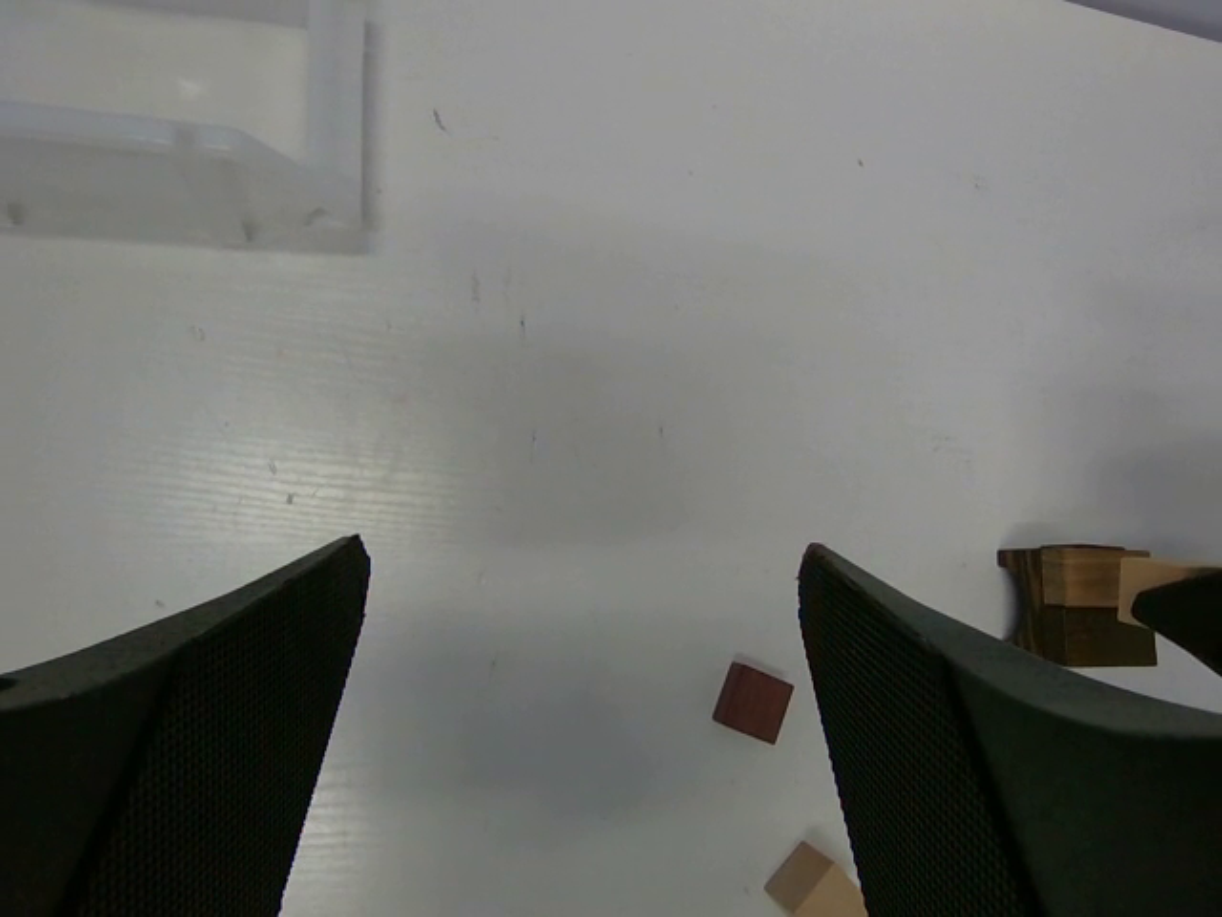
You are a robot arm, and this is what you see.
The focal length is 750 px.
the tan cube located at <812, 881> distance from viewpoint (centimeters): 33.6
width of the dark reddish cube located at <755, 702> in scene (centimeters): 3.2
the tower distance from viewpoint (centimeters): 37.3
